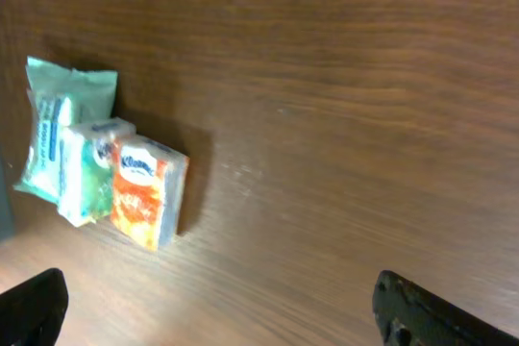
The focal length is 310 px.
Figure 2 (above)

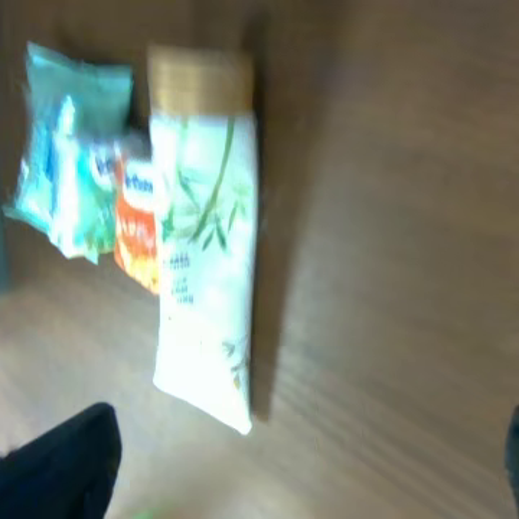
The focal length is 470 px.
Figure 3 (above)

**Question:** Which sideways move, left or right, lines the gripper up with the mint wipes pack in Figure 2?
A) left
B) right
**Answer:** A) left

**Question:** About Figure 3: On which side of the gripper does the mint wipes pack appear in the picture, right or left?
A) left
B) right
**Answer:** A) left

